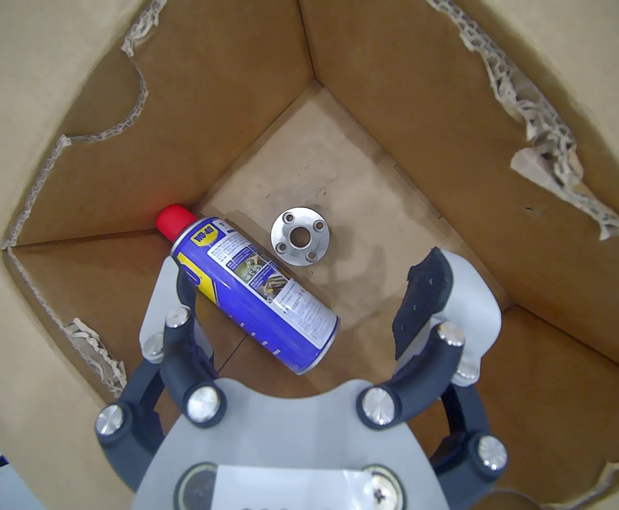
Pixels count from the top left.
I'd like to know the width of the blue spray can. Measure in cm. 6.1 centimetres.
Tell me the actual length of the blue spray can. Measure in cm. 15.7 centimetres.
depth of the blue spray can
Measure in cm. 19.2 centimetres.
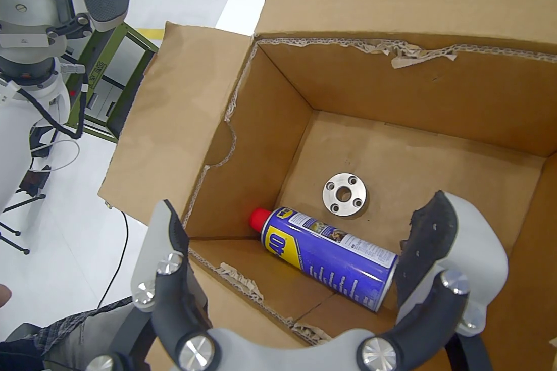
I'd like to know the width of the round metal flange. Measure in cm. 6.0 centimetres.
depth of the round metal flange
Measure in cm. 32.1 centimetres.
